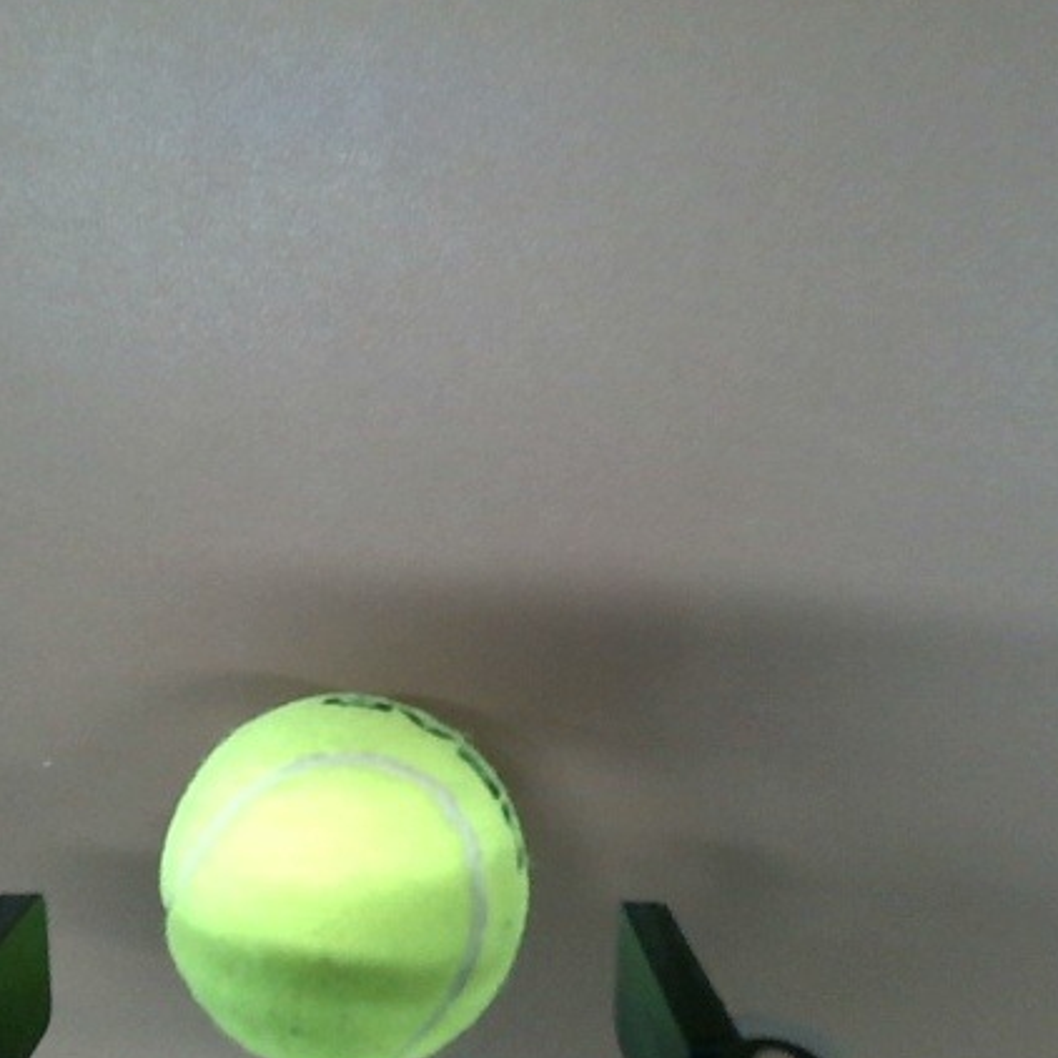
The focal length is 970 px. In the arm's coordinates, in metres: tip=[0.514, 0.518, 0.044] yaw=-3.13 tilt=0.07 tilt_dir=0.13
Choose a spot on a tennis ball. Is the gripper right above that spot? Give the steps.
Tennis ball: at (344, 878)
Where the gripper would land: (341, 924)
Error right in the image ≈ 0.001 m
Error up in the image ≈ 0.009 m
Image right, in the arm's axes = (cos(yaw), sin(yaw)) = (cos(-3.13), sin(-3.13)) = (-1.000, -0.012)
Image up, in the arm's axes = (-sin(yaw), cos(yaw)) = (0.012, -1.000)
Move = error right × image right + error up × image up = 0.001 × (-1.000, -0.012) + 0.009 × (0.012, -1.000) = (-0.001, -0.009) m
Goal = tip + move = (0.514, 0.518) + (-0.001, -0.009) = (0.513, 0.509) m
Length of the move = √((-0.001)² + (-0.009)²) = 0.009 m
Lined up (within 0.02 m)? 0.009 < 0.02, so yes
